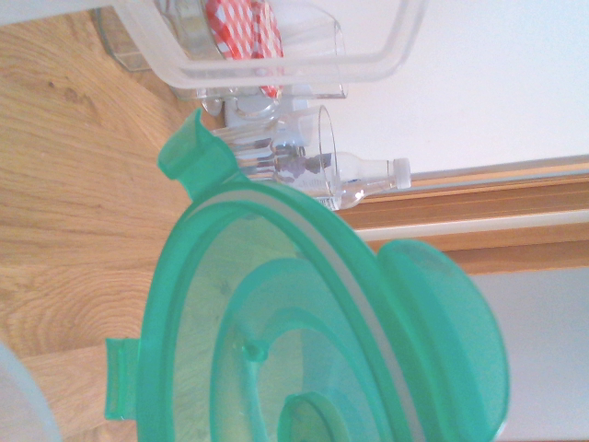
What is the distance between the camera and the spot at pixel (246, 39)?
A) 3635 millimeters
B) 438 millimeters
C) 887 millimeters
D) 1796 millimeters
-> B
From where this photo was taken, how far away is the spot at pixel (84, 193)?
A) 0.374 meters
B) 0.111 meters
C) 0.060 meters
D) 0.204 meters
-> A
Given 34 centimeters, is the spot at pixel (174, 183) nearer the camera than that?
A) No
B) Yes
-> A
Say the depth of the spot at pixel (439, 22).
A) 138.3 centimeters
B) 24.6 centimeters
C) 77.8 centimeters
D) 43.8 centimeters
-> C
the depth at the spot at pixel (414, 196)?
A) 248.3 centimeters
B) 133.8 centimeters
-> A
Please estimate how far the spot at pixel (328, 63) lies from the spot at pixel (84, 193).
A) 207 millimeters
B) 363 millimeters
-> A
